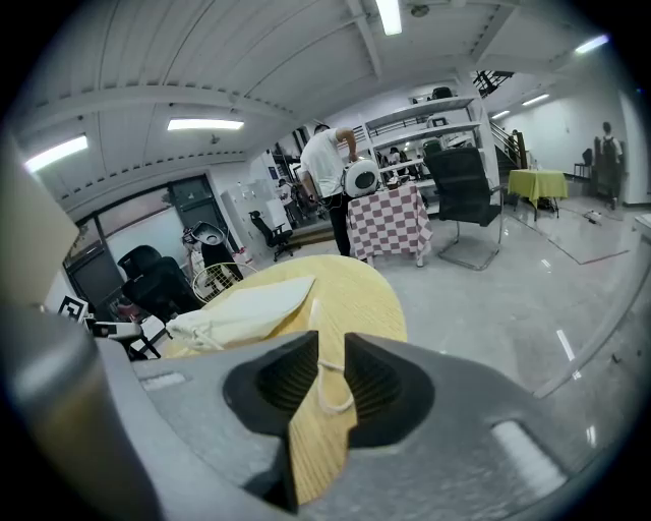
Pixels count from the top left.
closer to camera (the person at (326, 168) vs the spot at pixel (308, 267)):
The spot at pixel (308, 267).
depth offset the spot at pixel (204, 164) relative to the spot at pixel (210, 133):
0.6m.
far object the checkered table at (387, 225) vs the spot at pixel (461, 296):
The checkered table at (387, 225).
